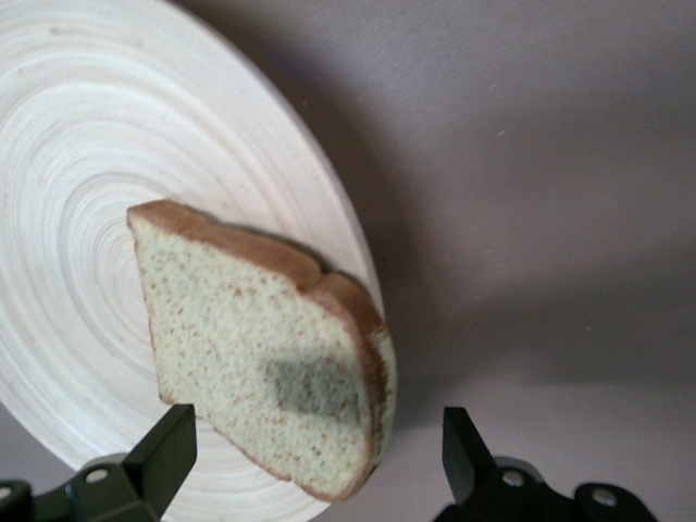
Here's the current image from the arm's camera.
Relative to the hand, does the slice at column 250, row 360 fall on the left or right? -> left
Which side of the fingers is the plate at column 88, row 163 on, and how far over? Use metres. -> left: 0.124 metres
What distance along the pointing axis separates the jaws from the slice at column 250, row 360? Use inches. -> 0.8 inches
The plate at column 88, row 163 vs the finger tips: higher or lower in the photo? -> higher
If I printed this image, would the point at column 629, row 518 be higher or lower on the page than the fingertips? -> lower
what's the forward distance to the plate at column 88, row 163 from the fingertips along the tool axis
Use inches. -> 2.6 inches
